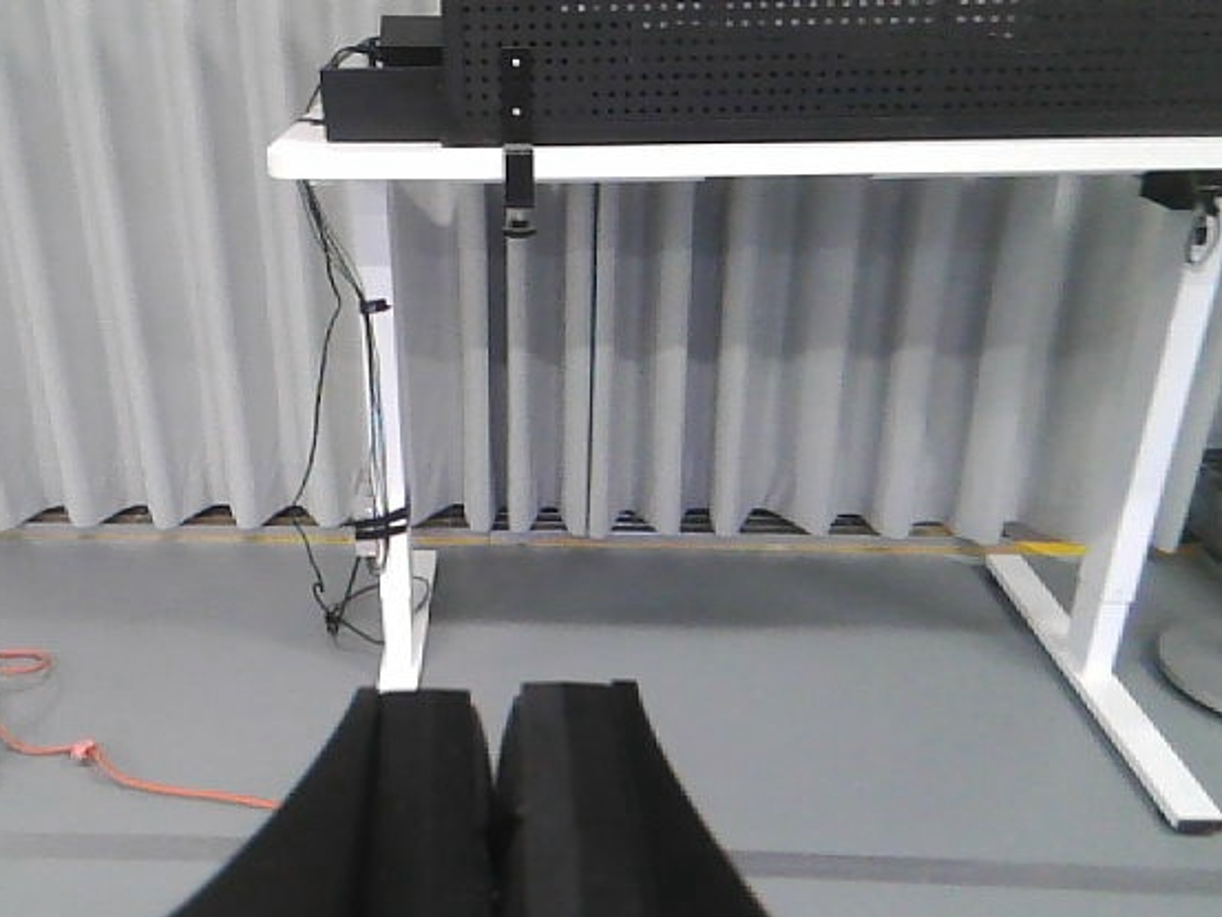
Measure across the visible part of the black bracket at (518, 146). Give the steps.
Real size ≈ 17.9 cm
Opposite edges: (515, 49), (521, 237)
Apparent size = √((521 - 515)² + (237 - 49)²) = 188 px
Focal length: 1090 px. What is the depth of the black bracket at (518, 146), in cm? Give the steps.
Distance from the camera = focal length × real size / apparent size = 1090 × 17.9 / 188 = 103.8 cm
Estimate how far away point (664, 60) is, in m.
1.074
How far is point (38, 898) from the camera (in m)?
1.307
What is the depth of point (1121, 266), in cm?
181.1
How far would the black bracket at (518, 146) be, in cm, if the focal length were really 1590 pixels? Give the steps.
Distance from the camera = focal length × real size / apparent size = 1590 × 17.9 / 188 = 151.4 cm
